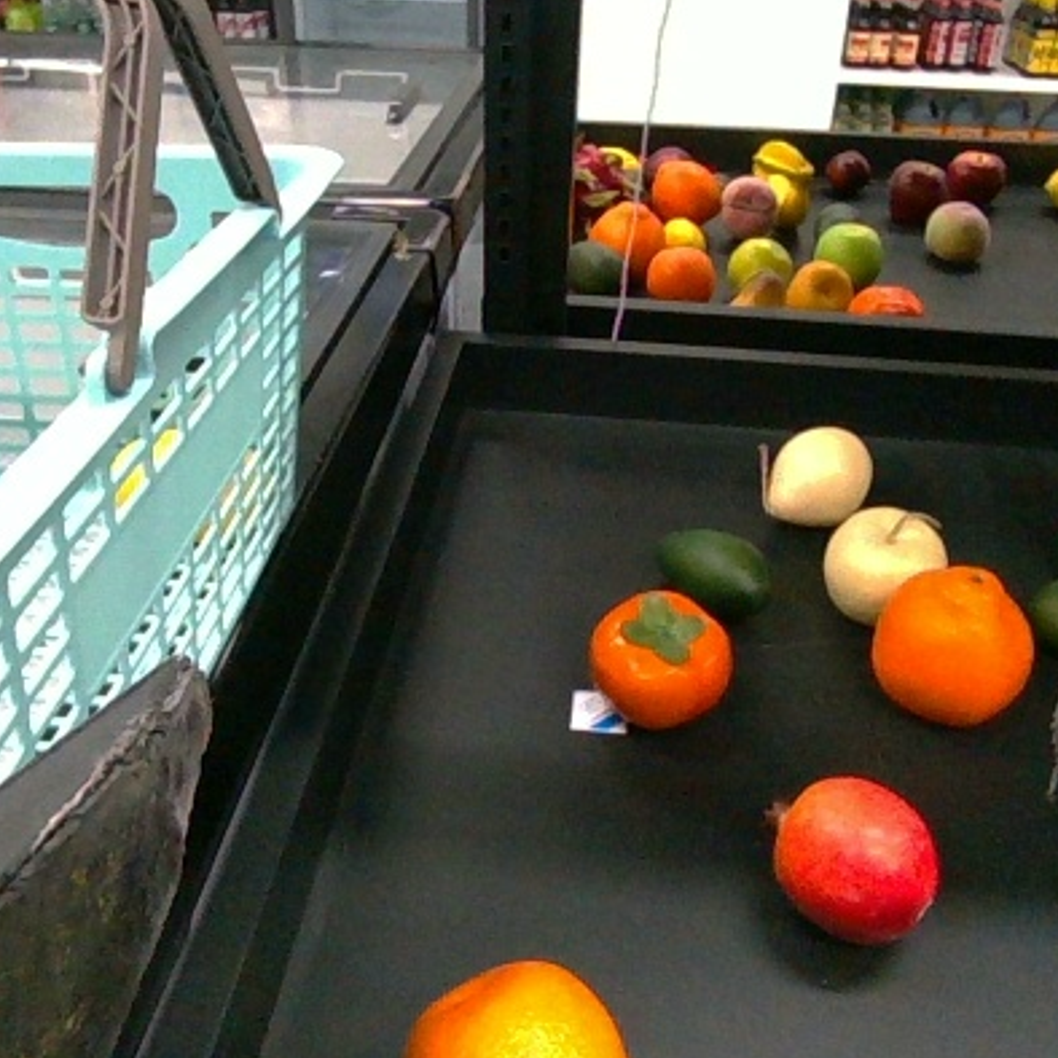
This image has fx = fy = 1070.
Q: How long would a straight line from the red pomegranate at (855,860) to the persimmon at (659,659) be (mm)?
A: 167
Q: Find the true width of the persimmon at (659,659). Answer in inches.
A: 3.2
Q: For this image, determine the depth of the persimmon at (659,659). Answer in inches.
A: 25.1
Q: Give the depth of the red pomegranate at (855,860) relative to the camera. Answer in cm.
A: 51.3
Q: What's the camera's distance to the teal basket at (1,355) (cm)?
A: 55.2
